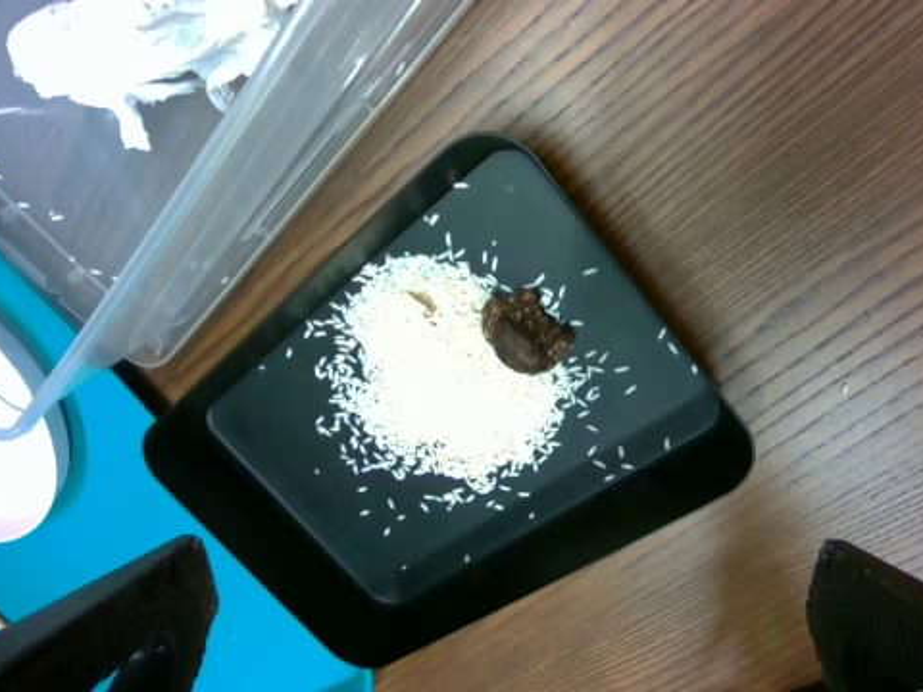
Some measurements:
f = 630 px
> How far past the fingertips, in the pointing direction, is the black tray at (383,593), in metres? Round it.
0.21 metres
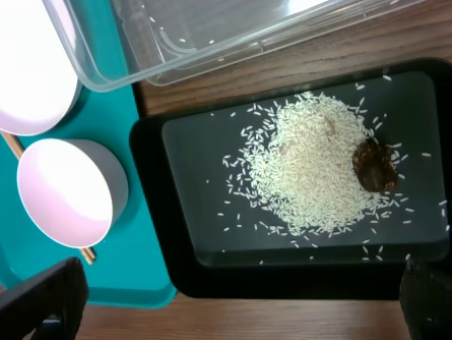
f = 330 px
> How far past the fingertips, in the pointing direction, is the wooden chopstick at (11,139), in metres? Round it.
0.29 metres
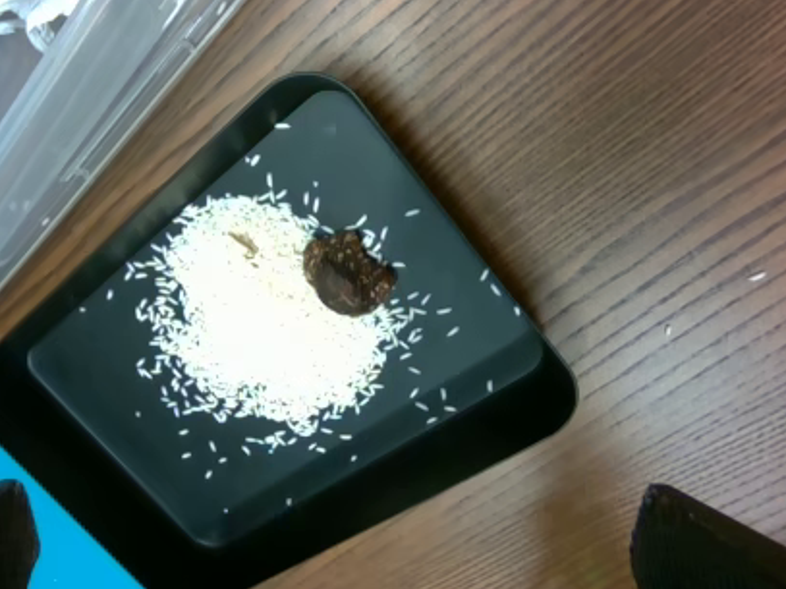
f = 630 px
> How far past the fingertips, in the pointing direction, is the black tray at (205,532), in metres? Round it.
0.22 metres
